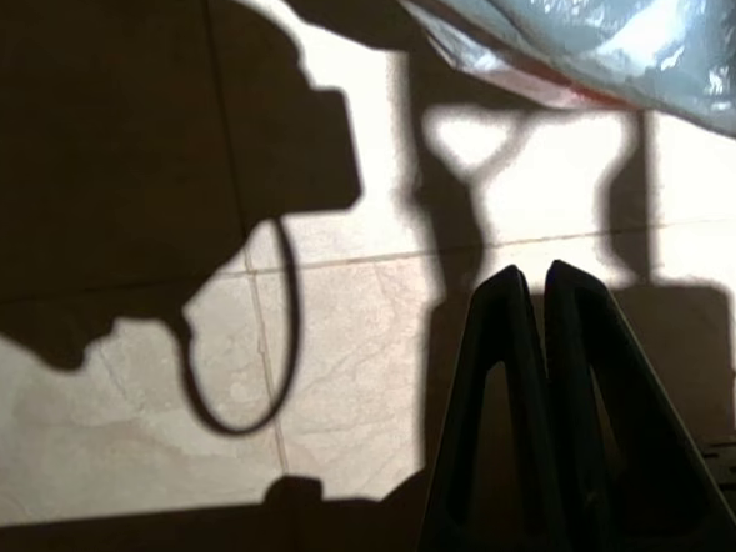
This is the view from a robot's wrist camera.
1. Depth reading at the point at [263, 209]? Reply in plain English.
Looks like 416 millimeters.
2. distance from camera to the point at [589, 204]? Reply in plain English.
The depth is 427 millimeters.
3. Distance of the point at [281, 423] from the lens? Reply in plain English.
Somewhere near 456 millimeters.
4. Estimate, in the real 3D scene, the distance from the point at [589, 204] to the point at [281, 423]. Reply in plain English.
Straight line: 207 millimeters.
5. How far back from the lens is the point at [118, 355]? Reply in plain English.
Roughly 437 millimeters from the viewpoint.
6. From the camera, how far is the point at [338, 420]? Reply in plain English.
Depth: 456 millimeters.
